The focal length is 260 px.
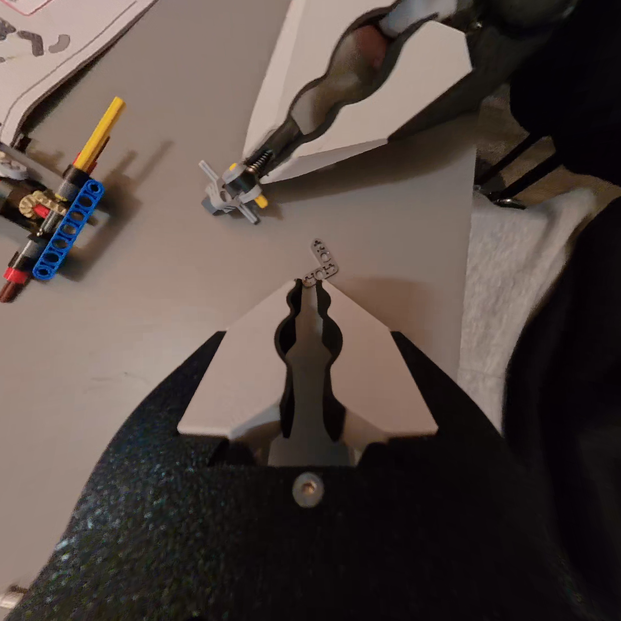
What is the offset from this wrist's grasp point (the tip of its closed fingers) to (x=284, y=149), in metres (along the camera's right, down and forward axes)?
(-0.013, -0.065, -0.024)

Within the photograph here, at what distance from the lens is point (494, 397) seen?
20.7cm

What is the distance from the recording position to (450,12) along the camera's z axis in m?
0.110

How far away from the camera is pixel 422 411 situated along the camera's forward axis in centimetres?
6.9

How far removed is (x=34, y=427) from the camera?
0.435ft

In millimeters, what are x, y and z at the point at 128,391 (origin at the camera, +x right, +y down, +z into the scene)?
(-97, 43, 139)

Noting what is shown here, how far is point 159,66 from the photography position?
0.538ft

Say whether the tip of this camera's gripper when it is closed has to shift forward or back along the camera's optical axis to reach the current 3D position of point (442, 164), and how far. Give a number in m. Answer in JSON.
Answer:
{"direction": "forward", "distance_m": 0.023}

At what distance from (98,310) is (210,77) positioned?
0.524ft

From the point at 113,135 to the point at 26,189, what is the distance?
55mm

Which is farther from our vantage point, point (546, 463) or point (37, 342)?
point (546, 463)

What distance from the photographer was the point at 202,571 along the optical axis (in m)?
0.040

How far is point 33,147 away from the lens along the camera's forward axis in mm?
149

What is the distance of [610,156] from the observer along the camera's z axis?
0.214m

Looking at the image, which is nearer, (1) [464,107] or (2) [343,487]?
(2) [343,487]

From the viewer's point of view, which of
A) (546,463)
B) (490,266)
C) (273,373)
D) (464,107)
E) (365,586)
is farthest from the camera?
(490,266)

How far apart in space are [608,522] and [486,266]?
0.606 feet

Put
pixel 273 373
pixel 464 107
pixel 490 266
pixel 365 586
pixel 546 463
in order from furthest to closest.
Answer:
pixel 490 266, pixel 546 463, pixel 464 107, pixel 273 373, pixel 365 586

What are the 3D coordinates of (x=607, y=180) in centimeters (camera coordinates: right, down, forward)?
(28.0, -12.3, 24.6)

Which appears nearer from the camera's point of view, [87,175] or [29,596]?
[29,596]

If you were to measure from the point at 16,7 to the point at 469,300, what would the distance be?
0.370 m

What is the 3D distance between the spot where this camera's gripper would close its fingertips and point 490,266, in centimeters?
18.8

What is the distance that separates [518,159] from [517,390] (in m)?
1.284

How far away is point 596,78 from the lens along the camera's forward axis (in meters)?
0.174

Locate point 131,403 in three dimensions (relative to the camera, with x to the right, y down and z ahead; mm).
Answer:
(-95, 49, 139)

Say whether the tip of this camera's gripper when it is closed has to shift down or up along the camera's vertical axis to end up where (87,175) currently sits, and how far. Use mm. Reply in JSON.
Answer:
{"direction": "up", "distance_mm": 53}

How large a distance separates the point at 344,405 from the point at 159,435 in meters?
0.046
